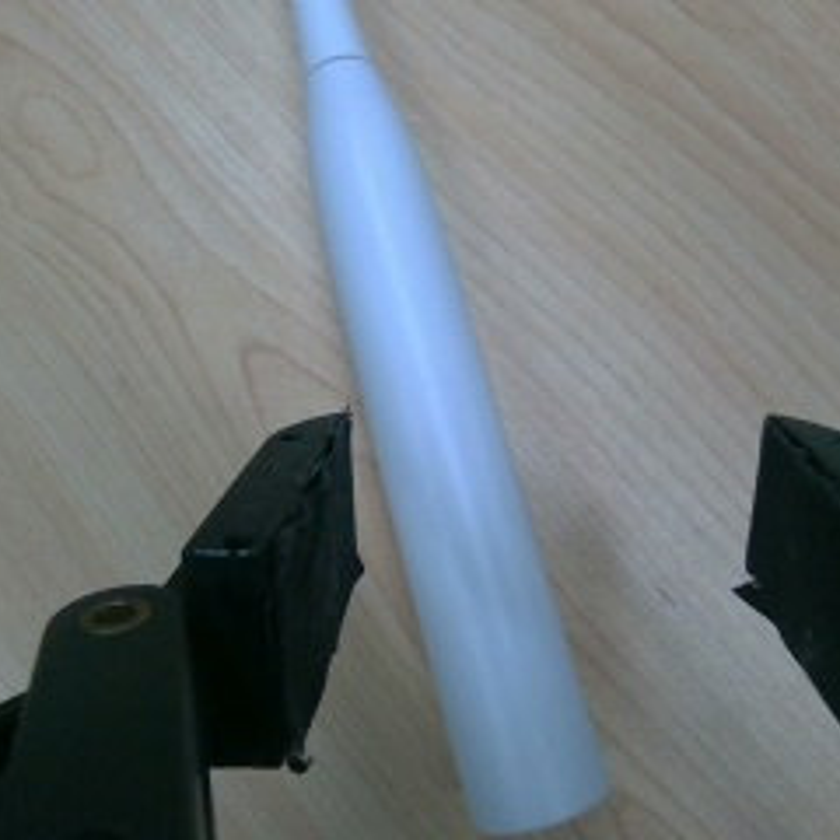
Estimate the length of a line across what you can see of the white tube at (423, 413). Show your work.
Physical size ≈ 2.3 cm
Edges: (372, 427), (487, 396)
Apparent size = √((487 - 372)² + (427 - 396)²) = 119 px
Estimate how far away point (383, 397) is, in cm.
14.4
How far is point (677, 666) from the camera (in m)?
0.153
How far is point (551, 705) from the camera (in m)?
0.130
